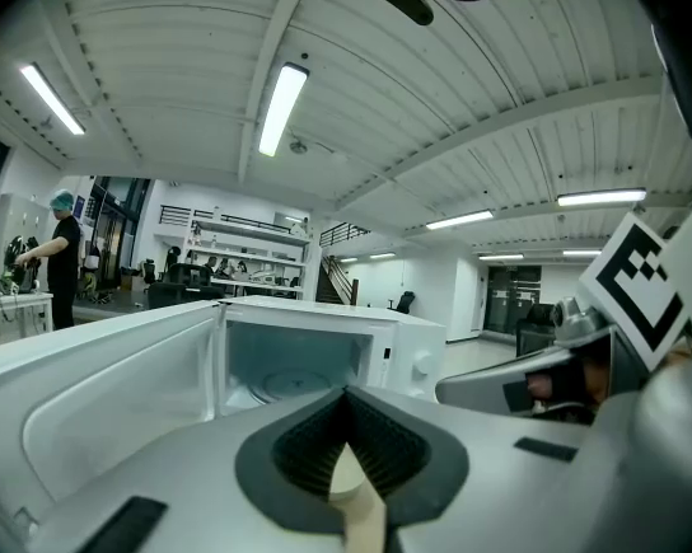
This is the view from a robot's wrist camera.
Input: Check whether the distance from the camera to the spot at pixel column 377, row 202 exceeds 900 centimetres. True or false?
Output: false
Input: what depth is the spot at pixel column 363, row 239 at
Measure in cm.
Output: 546.5
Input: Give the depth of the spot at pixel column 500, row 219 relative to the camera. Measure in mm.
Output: 3067
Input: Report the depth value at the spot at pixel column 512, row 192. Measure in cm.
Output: 246.6
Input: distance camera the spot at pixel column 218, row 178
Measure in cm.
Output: 281.8
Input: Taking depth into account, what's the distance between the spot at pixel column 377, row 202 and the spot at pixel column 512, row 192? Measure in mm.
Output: 2403
